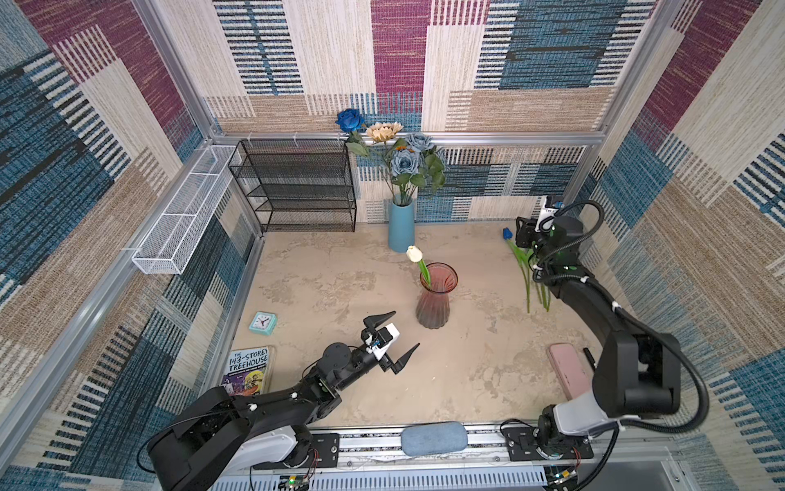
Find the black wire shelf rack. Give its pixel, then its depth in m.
(292, 185), 1.129 m
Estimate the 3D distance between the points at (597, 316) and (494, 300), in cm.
48.3
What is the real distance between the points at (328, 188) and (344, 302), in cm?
43.4
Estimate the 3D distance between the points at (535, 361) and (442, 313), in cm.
29.8
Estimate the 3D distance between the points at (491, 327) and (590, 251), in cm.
46.8
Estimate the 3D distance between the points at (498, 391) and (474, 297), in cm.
29.7
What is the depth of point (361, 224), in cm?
127.7
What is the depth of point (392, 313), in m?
0.765
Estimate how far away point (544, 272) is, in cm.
68.8
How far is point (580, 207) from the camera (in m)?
1.132
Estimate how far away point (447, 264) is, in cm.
84.0
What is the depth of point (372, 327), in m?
0.716
